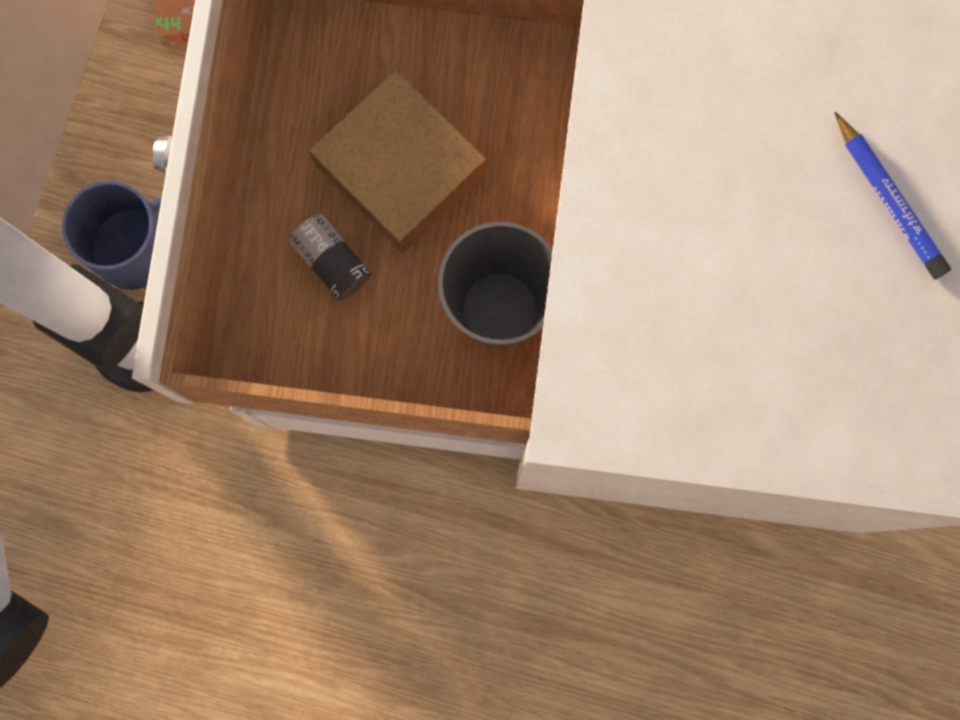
Operator: How much distance separates the camera from the spot at (438, 316)? Roughly is fine.
Robot: 105 centimeters
Operator: Can you tell how far the cup @ (497, 283) is from the camera? Roughly is fine.
Robot: 105 centimeters
Operator: How far from the camera would you say the marker @ (893, 200) is? Roughly is fine.
Robot: 90 centimeters
Operator: Work out which of the mug @ (113, 232) and the battery @ (329, 257) is closer to the camera.
Robot: The battery
Operator: Length of the straight line joining the mug @ (113, 232) and the marker @ (893, 200)? Roughly is fine.
Robot: 70 centimeters
